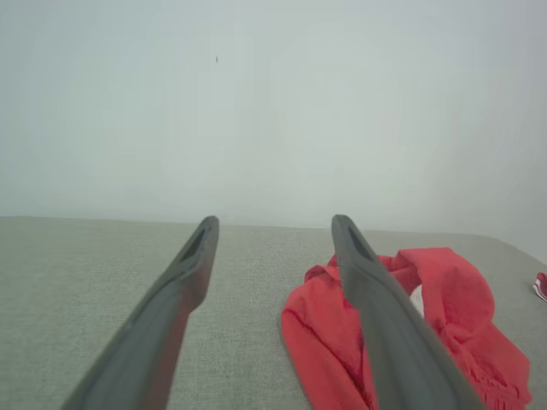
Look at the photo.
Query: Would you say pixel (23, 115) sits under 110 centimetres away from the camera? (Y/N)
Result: Y
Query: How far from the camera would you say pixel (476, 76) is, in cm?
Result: The camera is 61.2 centimetres from pixel (476, 76).
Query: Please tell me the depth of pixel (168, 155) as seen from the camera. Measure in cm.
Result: Looks like 53.1 centimetres.
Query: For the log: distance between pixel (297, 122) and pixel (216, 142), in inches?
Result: Roughly 6.6 inches.
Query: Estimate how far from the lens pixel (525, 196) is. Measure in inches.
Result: Somewhere near 31.1 inches.
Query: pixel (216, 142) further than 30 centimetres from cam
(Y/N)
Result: Y
